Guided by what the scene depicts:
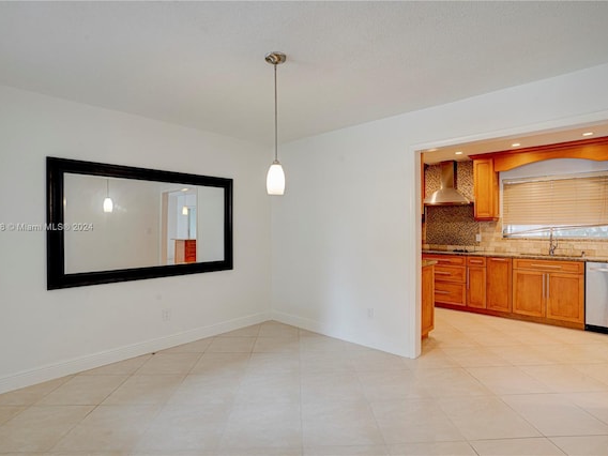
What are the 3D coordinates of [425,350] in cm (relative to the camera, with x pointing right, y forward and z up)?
(135, 372, -137)

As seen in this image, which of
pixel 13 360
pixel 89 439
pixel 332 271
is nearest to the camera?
pixel 89 439

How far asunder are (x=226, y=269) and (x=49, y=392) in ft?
6.99

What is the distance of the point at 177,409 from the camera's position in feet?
8.18

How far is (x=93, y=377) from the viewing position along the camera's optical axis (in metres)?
3.03

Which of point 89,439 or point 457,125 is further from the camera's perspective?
point 457,125

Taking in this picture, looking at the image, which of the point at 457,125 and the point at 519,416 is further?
the point at 457,125

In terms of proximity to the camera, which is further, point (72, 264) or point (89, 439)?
point (72, 264)

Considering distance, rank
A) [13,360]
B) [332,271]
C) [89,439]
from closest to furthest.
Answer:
[89,439], [13,360], [332,271]

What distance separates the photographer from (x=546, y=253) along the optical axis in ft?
16.7

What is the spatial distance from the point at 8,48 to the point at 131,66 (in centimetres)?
74

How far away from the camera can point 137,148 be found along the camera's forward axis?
354 cm

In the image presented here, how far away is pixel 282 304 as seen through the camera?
4.82 metres

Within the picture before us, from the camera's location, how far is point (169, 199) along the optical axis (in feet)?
12.6

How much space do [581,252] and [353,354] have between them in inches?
150

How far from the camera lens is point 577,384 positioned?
2.90 m

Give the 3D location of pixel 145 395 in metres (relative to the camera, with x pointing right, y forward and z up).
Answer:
(-1.31, 2.70, -1.37)

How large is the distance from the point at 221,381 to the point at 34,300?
5.88 feet

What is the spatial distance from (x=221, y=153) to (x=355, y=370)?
9.99ft

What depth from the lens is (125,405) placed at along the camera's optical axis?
8.36 feet

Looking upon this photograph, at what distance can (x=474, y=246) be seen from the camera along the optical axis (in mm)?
5841

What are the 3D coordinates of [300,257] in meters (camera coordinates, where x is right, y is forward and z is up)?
(-0.06, 4.60, -0.41)

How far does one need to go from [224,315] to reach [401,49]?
361 cm
